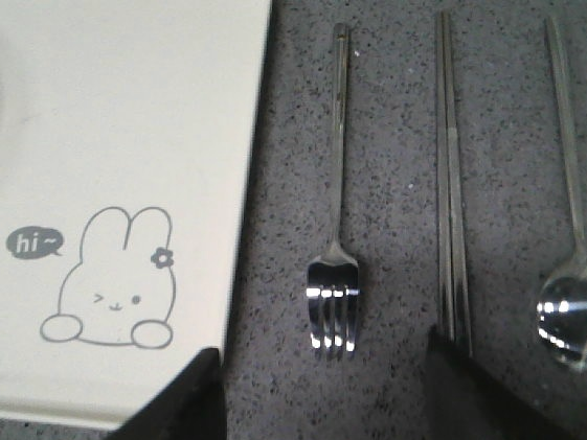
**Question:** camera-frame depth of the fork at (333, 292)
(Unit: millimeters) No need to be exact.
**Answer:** 234 millimetres

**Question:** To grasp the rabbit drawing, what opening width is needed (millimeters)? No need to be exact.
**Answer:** 55 millimetres

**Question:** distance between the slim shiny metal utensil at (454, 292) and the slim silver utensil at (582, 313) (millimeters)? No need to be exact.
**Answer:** 55 millimetres

